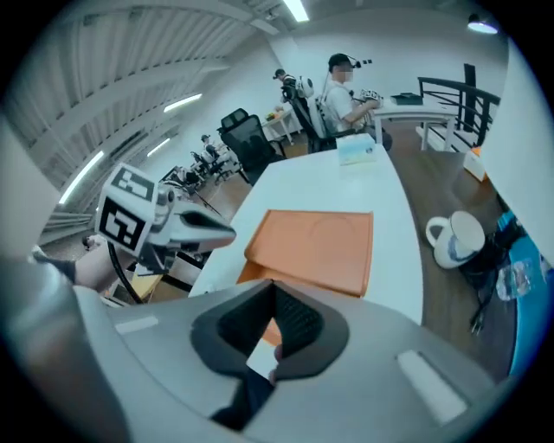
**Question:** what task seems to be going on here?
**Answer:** someone seems to be using grippers to handle an orange box on a white table.

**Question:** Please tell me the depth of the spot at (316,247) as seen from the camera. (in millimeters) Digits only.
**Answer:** 225

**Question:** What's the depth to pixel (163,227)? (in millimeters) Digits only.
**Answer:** 146

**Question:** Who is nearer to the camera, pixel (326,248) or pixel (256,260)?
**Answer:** pixel (326,248)

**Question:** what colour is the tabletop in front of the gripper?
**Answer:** white

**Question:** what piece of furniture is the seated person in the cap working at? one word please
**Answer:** table

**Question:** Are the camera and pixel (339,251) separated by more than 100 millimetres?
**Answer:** yes

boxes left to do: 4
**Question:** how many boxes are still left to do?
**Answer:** 4 boxes

